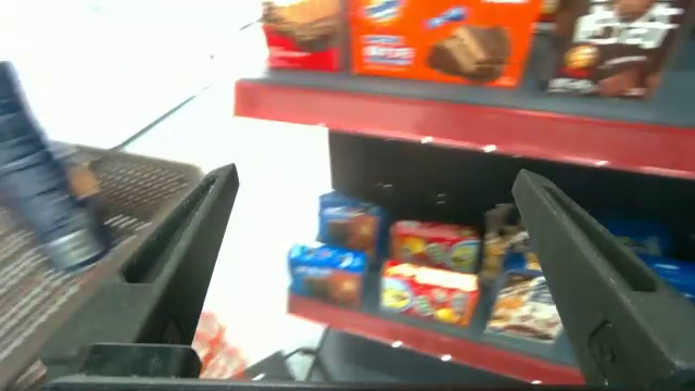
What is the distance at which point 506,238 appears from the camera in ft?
1.711

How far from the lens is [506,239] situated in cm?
52.0

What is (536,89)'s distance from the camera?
329 mm

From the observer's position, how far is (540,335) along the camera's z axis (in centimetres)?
53.8

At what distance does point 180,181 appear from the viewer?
0.335 meters

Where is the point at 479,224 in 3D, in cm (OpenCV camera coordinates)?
(22.6, 4.1, 60.7)

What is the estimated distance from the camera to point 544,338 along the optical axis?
540 millimetres

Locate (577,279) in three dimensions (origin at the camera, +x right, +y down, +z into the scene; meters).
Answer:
(0.058, 0.020, 0.089)

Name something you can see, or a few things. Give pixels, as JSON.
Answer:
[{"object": "mesh cart basket", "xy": [119, 190]}]

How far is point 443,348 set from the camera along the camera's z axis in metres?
0.563

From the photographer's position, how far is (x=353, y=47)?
0.354 metres

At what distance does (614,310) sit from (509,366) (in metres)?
0.553
